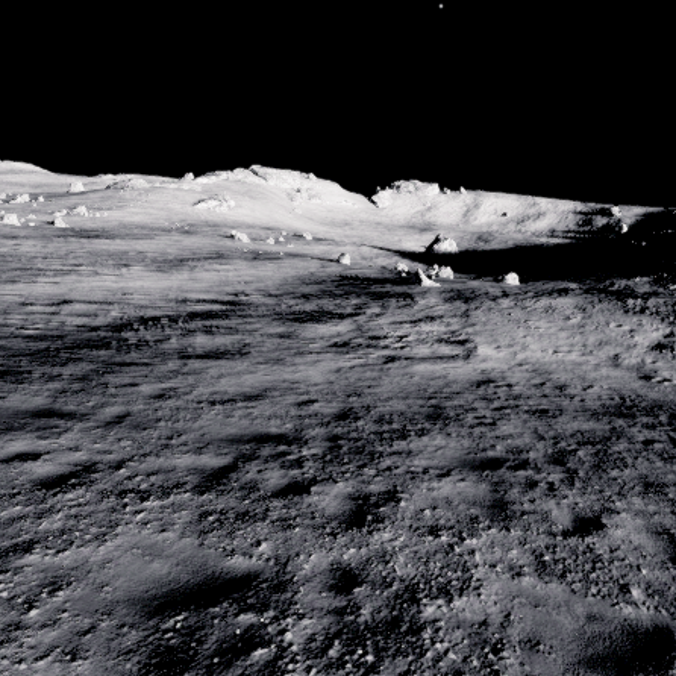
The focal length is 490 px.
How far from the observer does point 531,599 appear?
5.63 metres

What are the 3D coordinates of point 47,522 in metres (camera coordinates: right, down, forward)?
(-3.46, 2.18, 5.62)

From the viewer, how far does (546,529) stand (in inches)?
281

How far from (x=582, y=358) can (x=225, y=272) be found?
995 inches

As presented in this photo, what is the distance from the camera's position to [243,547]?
5.73 metres

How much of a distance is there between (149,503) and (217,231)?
74148mm

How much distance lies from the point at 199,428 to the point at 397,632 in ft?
17.8

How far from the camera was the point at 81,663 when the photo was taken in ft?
12.8

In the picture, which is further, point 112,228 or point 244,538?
point 112,228

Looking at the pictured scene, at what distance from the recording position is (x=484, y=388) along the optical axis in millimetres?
14773

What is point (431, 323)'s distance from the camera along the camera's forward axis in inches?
931

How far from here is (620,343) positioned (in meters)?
22.0

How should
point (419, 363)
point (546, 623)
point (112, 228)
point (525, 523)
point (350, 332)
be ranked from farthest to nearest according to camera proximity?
1. point (112, 228)
2. point (350, 332)
3. point (419, 363)
4. point (525, 523)
5. point (546, 623)

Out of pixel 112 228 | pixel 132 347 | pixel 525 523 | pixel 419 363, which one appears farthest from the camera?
pixel 112 228

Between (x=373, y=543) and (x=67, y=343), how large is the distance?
12.1m

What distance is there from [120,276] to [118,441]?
77.9 ft

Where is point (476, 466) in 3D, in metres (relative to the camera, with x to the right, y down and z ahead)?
(2.35, 2.19, 9.05)

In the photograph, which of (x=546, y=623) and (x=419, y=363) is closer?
(x=546, y=623)

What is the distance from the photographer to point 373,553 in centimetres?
601

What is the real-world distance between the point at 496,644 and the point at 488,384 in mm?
11034

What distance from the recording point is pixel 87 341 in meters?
14.7

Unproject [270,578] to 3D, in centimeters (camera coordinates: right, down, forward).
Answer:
(-74, 250, 529)

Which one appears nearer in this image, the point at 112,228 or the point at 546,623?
the point at 546,623
